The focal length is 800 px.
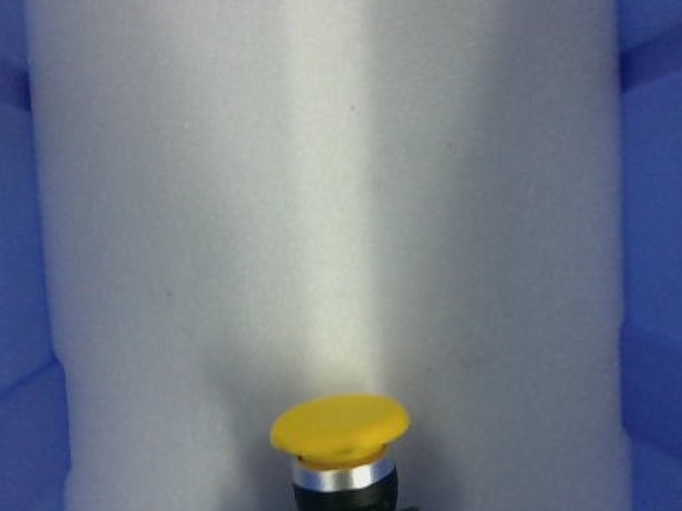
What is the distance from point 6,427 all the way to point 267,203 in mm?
93

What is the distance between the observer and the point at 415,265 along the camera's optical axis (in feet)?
0.80

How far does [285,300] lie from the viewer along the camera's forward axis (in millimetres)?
241

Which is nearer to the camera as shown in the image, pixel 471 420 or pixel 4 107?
pixel 4 107

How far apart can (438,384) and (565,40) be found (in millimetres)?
112

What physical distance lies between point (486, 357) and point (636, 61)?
3.88 inches

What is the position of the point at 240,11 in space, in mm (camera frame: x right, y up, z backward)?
(-29, 71, -238)

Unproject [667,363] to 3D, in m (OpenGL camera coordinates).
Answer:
(0.091, -0.030, -0.217)

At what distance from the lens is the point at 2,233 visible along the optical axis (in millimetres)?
203

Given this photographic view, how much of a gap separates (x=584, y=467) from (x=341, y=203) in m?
0.11

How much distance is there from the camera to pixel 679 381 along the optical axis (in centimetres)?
21.1

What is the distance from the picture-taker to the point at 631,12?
0.23 m

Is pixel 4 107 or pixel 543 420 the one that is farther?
pixel 543 420

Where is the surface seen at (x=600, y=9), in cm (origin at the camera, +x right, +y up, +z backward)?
(7.9, 7.5, -24.3)

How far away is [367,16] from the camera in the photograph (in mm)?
240

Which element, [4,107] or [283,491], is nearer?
[4,107]

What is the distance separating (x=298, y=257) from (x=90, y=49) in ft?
0.28

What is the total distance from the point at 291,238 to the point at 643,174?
105 mm

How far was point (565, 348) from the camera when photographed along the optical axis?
24.6cm

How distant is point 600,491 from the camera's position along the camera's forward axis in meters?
0.25

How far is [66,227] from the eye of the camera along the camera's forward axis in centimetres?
23.6
